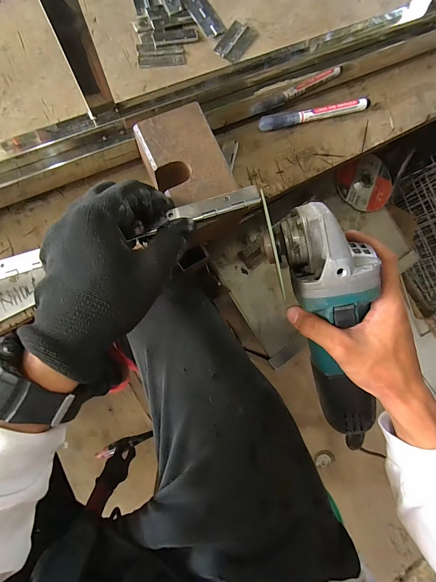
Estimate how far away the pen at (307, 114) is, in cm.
33.6
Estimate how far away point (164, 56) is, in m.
0.326
